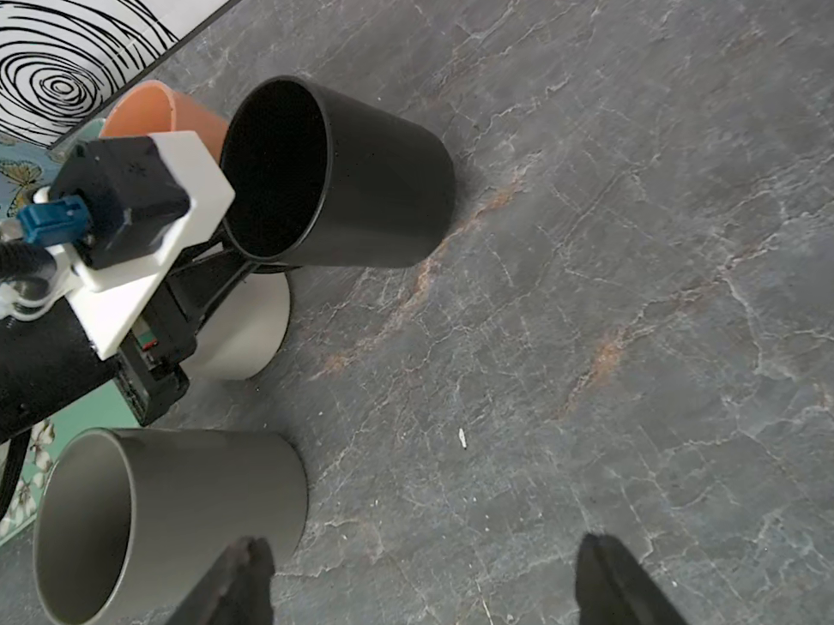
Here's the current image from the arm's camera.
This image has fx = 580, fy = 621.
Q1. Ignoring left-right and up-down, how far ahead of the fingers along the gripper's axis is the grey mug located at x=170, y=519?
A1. 11.8 cm.

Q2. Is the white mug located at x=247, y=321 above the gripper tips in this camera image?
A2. Yes.

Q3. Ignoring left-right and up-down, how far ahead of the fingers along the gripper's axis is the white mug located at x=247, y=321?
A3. 22.9 cm.

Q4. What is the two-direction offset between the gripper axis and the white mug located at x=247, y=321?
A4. Left: 10.3 cm, down: 11.3 cm.

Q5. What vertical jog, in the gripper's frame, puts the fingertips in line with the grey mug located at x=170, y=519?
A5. Down: 13.7 cm.

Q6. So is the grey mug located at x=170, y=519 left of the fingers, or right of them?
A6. Left.

